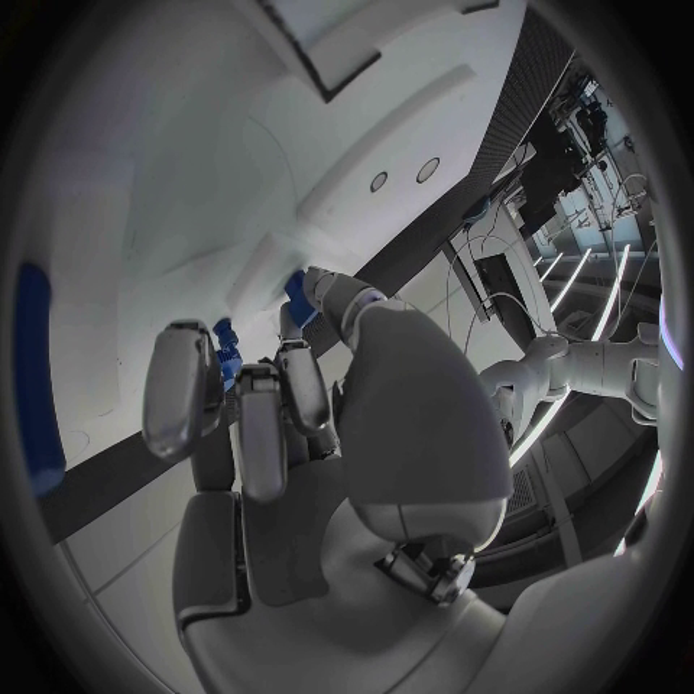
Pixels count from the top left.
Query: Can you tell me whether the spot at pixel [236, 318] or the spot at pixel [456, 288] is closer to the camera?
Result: the spot at pixel [236, 318]
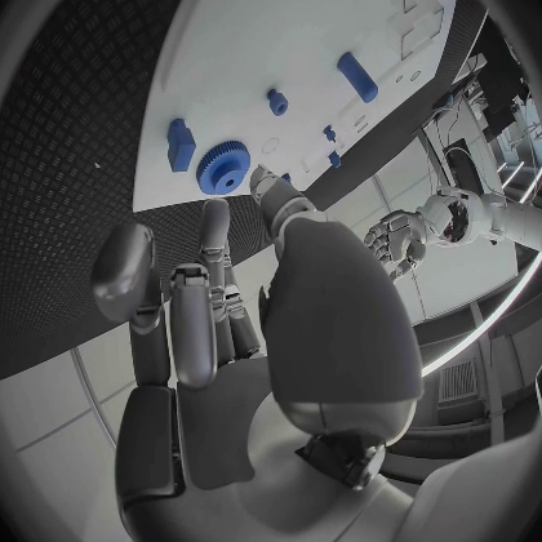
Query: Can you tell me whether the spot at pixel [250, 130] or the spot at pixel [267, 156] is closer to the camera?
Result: the spot at pixel [250, 130]
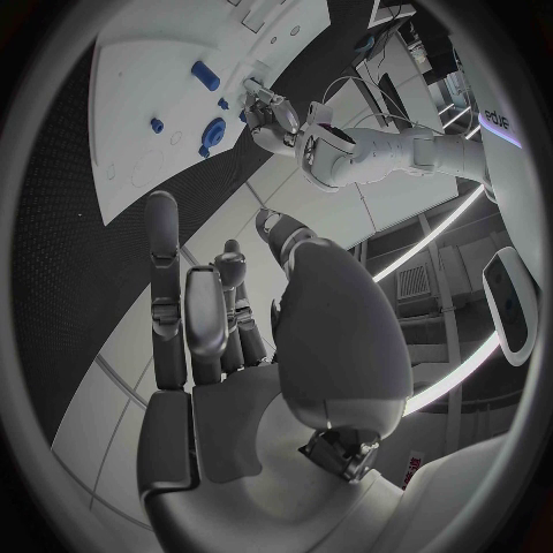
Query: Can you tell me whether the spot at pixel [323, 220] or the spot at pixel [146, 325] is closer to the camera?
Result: the spot at pixel [146, 325]
